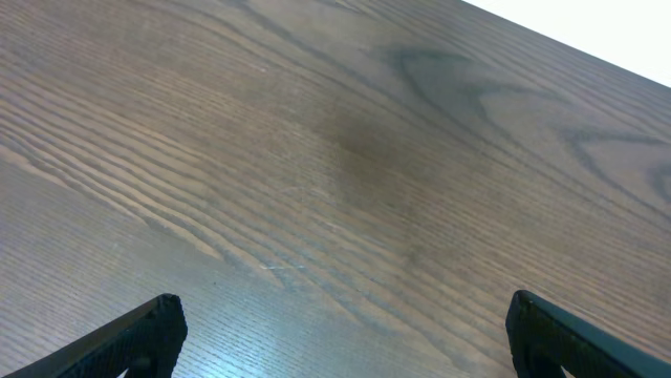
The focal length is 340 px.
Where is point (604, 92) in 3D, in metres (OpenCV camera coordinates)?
(0.286, -0.104, 0.361)

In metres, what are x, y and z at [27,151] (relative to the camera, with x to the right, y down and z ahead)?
(-0.291, -0.036, 0.317)

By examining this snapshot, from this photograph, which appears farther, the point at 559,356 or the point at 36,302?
the point at 36,302

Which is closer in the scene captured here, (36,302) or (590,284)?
(36,302)

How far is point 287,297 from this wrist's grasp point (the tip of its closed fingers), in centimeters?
22.0

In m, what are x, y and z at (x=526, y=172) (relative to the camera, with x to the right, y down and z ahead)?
(0.189, -0.017, 0.338)

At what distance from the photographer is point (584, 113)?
354 millimetres

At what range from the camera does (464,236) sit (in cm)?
32.1

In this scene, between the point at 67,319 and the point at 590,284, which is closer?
the point at 67,319

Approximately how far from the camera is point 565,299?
314mm

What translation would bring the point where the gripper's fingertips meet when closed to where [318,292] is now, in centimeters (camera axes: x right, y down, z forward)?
(-1.6, 5.8, 20.9)

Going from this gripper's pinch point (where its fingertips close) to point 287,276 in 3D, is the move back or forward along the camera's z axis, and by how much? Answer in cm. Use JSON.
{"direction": "forward", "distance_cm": 21.0}

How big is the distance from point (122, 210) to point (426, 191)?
28.4 cm

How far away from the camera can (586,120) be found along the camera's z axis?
0.35 metres

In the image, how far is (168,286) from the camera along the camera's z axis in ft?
0.98

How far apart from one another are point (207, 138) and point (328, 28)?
0.559 ft

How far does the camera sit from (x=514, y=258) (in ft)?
1.05

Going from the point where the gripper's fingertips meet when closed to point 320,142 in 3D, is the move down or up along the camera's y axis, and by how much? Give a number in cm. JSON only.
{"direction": "up", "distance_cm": 8.0}

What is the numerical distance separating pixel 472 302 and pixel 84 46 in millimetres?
454

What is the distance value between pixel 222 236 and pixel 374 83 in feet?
0.69

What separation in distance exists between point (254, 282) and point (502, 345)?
0.23 meters

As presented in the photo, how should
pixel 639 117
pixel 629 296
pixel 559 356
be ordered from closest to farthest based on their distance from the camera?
pixel 559 356
pixel 629 296
pixel 639 117

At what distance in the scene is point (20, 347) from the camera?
0.927ft

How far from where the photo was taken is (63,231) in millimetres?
303

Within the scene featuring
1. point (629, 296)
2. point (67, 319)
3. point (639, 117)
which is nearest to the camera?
point (67, 319)

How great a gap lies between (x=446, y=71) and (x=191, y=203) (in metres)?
0.29

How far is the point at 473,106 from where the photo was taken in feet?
1.15
